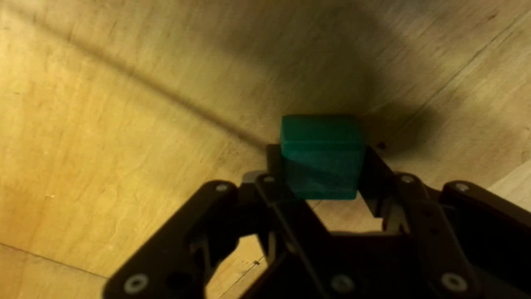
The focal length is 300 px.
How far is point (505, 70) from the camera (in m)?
0.151
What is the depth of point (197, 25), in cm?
14.5
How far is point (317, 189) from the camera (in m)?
0.158
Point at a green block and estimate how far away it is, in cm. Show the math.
Pixel: (325, 165)
Endpoints: (323, 115), (323, 199)
Size in the image = 199 - 115 = 84 px
Actual size ≈ 4.4 cm
Distance = focal length × actual size / size in the image = 300 × 4.4 / 84 = 15.7 cm
